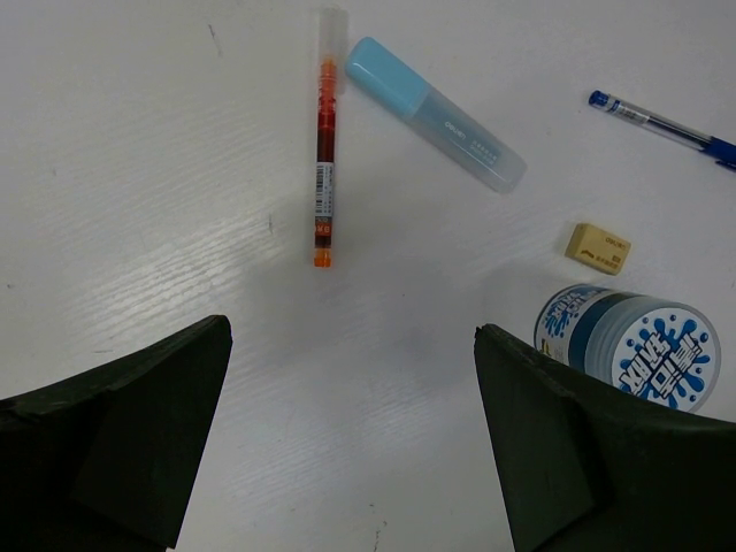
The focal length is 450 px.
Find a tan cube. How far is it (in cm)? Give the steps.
Pixel: (600, 248)
Edge pixels: (571, 236), (624, 260)
Size in pixels = sqrt((624 - 571)^2 + (260 - 236)^2) = 58 px
Real size: about 3.6 cm
Distance = focal length * real size / size in pixels = 450 * 3.6 / 58 = 27.9 cm
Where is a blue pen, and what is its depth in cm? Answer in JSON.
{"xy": [665, 124], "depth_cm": 27.7}
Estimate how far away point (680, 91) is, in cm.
28.2
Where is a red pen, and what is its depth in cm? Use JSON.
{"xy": [326, 151], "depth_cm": 24.7}
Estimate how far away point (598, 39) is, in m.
0.271
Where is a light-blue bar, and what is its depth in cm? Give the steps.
Pixel: (435, 112)
Edge pixels: (351, 51), (518, 183)
Size in pixels = sqrt((518 - 351)^2 + (183 - 51)^2) = 213 px
Real size: about 12.1 cm
Distance = focal length * real size / size in pixels = 450 * 12.1 / 213 = 25.6 cm
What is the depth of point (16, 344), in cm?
23.9
